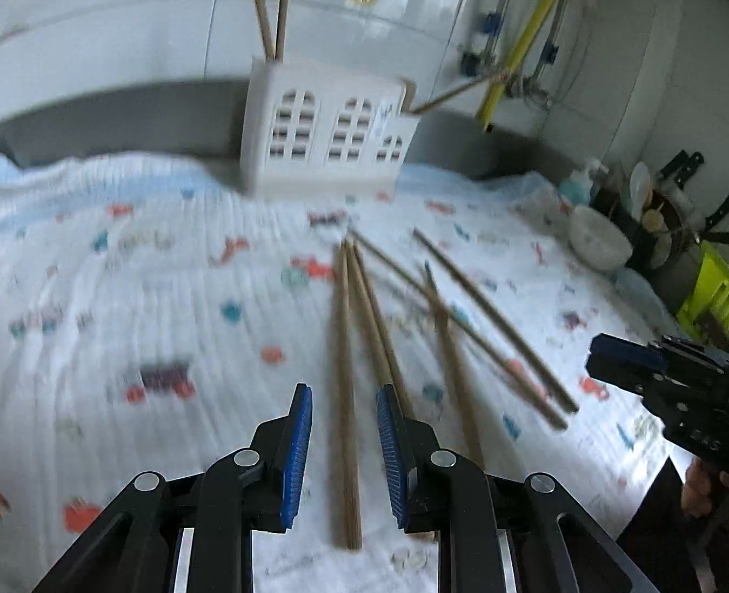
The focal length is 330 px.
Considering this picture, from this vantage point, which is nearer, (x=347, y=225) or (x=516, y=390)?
(x=516, y=390)

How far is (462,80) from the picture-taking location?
0.440m

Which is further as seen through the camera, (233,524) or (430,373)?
(430,373)

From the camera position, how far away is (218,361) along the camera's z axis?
6.89 inches

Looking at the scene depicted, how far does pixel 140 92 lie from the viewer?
0.248 meters

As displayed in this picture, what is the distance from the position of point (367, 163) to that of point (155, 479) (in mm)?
351

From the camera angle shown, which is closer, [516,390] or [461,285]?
[516,390]

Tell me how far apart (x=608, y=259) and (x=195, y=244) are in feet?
1.775

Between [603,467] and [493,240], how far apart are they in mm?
286

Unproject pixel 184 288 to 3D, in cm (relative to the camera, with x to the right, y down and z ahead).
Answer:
(-12.4, -0.6, 20.6)

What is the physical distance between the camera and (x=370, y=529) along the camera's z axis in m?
0.130

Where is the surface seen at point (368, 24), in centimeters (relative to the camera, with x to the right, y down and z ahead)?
(1.1, -35.1, 32.4)

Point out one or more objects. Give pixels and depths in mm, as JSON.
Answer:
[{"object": "white utensil holder", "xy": [326, 129], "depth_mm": 291}, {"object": "printed cloth", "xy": [99, 313], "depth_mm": 169}]

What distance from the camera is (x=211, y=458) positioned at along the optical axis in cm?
13.5

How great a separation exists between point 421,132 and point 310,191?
0.765 ft

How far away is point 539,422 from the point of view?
0.202 metres

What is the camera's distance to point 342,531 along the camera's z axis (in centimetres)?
12.6

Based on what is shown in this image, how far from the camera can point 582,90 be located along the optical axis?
18.52 inches
